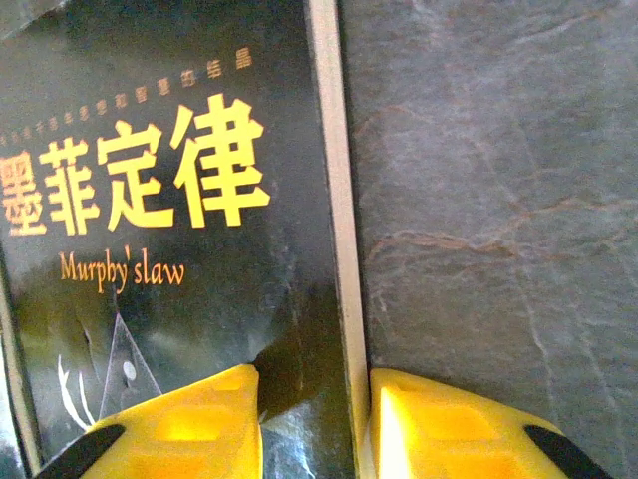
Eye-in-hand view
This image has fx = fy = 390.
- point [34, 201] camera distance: 134 mm.
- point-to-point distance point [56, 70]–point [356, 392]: 128 mm.
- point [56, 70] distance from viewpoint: 119 mm.
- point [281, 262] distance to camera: 87 mm.
